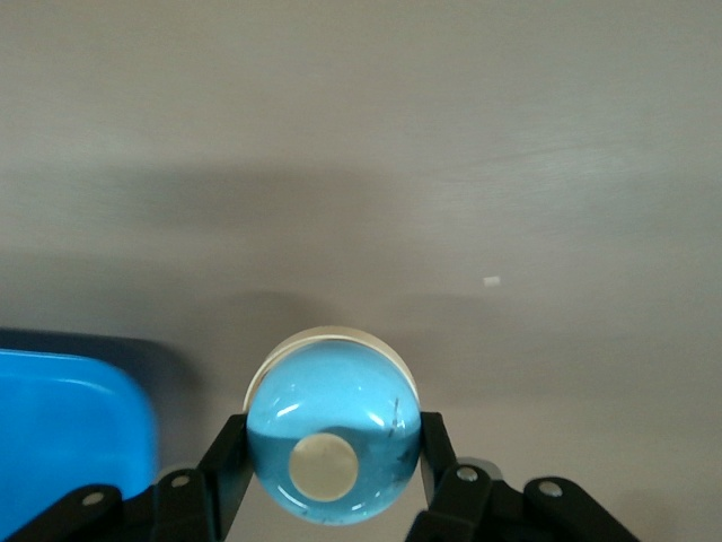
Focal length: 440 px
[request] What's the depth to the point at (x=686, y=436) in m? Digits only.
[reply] 0.251
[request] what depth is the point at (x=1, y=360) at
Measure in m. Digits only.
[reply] 0.209
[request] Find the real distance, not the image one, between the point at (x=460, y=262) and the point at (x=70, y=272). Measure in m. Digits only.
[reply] 0.210
